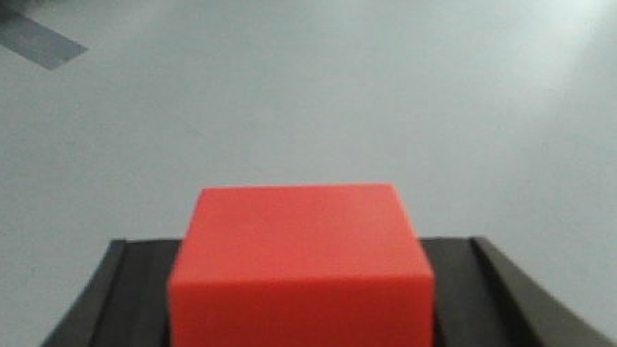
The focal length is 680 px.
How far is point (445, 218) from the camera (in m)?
1.481
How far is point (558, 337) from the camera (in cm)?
8.4
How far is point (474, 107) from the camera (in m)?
1.817
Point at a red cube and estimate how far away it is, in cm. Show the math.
Position in the image: (302, 285)
Edges: (171, 319), (431, 319)
Size in pixels = 431 - 171 = 260 px
True size ≈ 3.5 cm
Distance = focal length · true size / size in pixels = 680 · 3.5 / 260 = 9.2 cm
